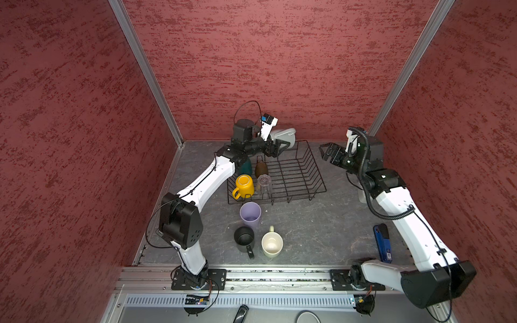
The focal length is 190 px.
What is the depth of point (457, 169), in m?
0.687
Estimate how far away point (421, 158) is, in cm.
84.5
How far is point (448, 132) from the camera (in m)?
0.723
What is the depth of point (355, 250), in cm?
83.3
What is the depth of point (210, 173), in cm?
54.4
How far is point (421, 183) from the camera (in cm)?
84.4
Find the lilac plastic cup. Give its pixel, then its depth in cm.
(250, 211), 83.2 cm
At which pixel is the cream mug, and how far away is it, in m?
(272, 243), 0.827 m
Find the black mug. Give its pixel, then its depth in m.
(244, 237), 0.842 m
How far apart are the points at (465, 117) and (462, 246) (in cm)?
43.8
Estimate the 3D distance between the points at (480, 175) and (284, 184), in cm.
70.8
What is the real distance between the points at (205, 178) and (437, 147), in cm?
88.1
